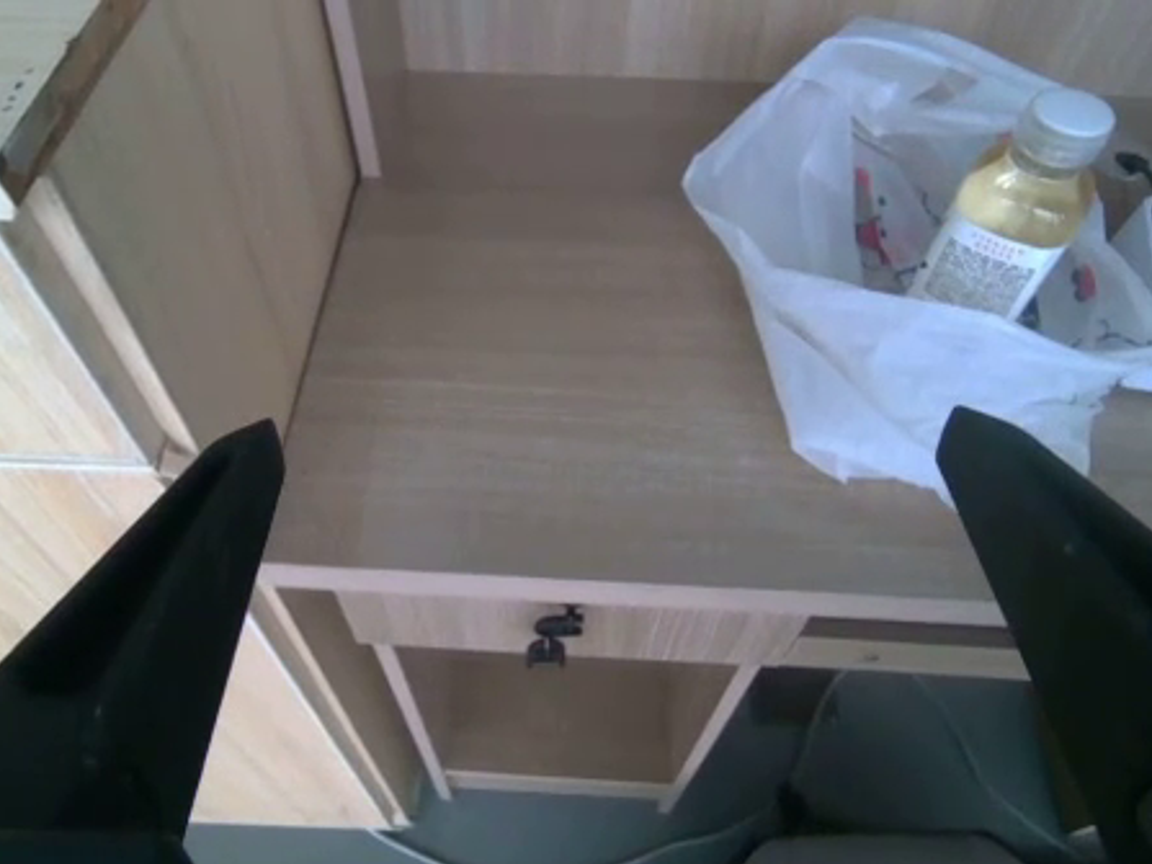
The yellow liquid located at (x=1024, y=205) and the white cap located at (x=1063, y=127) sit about 1.5 inches from each other.
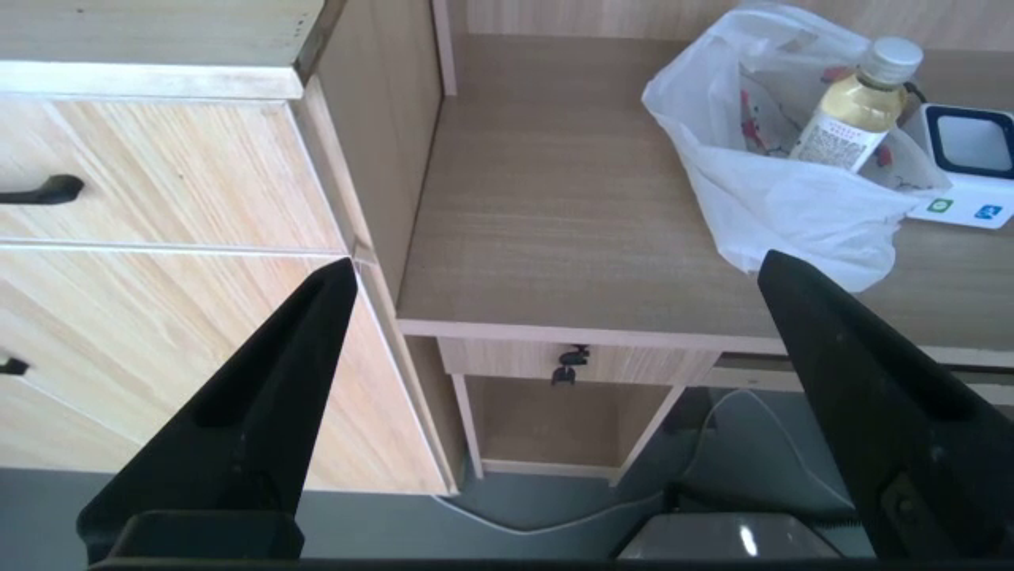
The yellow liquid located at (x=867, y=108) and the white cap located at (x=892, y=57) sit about 1.5 inches from each other.
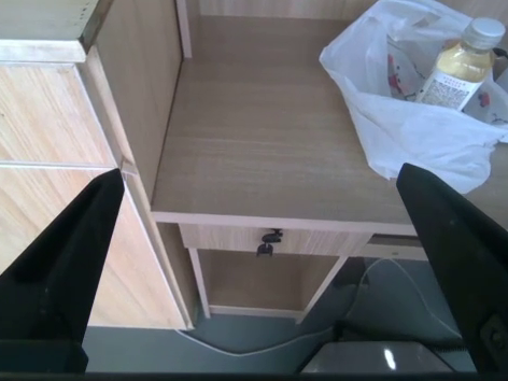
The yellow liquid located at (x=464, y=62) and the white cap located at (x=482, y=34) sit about 1.3 inches from each other.
